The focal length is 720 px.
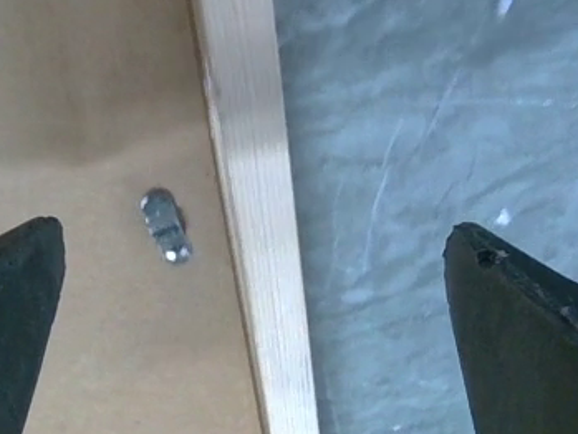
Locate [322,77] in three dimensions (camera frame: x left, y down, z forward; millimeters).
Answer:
(-8, -35, 177)

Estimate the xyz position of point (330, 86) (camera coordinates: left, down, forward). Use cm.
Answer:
(-1.0, -3.3, 17.9)

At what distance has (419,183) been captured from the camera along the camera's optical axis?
20.0cm

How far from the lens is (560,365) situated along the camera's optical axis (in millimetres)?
92

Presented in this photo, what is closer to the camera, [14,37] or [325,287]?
[14,37]

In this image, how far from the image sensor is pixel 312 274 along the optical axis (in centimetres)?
21.2

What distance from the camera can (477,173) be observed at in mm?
202

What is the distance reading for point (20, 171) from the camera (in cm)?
16.5

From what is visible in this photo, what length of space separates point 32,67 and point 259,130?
0.051 metres

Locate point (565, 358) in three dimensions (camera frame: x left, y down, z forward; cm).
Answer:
(-3.4, 1.7, 9.0)

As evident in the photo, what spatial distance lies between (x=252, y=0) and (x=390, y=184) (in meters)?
0.075

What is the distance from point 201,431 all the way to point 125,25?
129mm

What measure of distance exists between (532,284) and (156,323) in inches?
4.63

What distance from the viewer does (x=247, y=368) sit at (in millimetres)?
214

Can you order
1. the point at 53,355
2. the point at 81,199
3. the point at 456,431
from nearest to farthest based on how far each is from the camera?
the point at 81,199, the point at 53,355, the point at 456,431

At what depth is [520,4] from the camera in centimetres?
17.5

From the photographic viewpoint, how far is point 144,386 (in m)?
0.210

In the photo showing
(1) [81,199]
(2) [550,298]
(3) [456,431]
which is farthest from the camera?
(3) [456,431]

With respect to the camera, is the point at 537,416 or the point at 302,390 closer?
the point at 537,416

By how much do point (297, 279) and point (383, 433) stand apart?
9.8cm

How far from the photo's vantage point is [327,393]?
0.241 meters

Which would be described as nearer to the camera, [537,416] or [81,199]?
[537,416]

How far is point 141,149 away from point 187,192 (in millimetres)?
16
